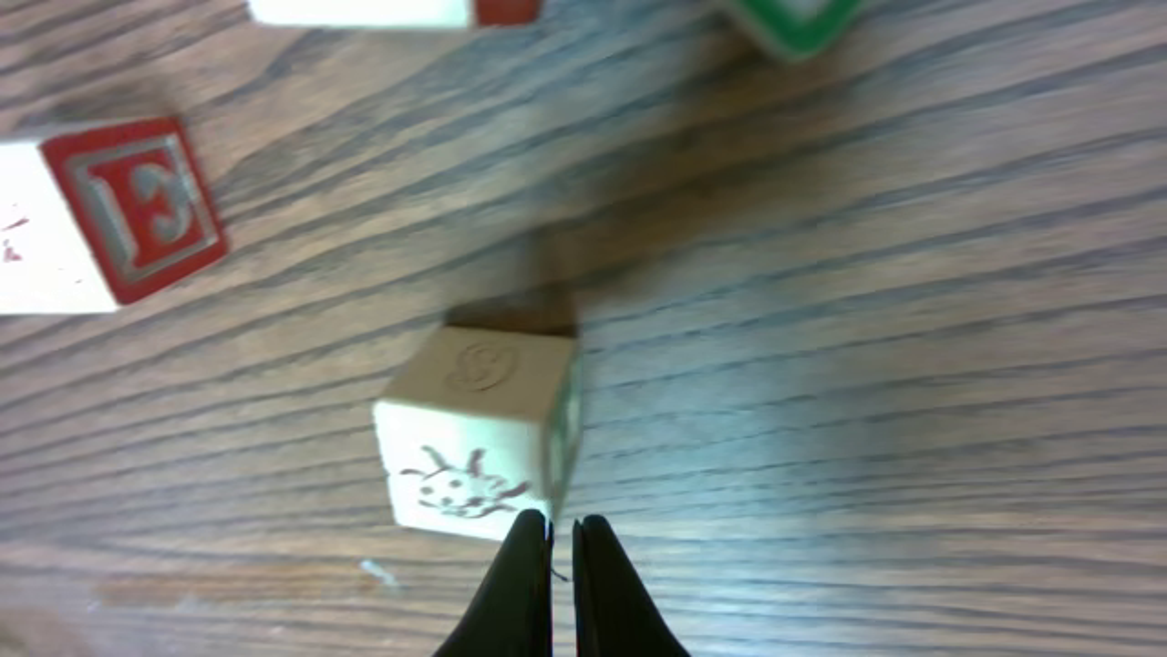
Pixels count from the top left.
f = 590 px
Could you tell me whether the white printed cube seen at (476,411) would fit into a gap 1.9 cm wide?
No
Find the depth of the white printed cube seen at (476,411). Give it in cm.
10.4
